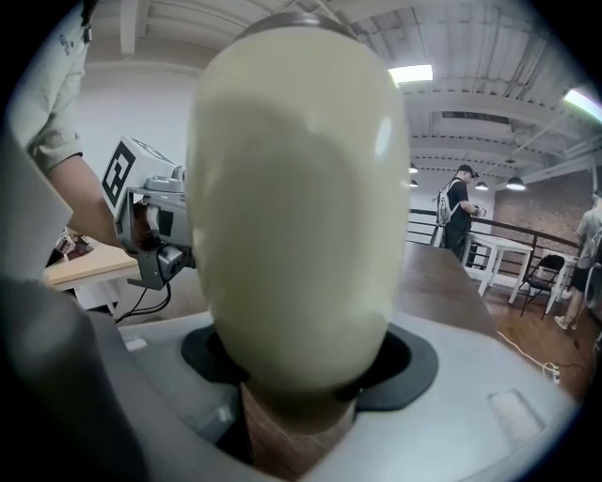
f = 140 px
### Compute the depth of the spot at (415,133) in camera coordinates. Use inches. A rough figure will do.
Estimated at 100 in.

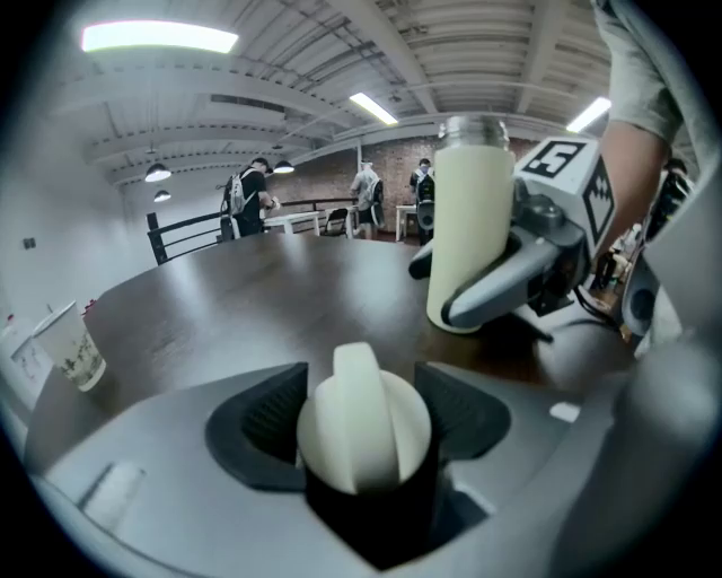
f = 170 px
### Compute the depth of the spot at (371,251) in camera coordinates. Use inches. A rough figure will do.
Estimated at 15 in.

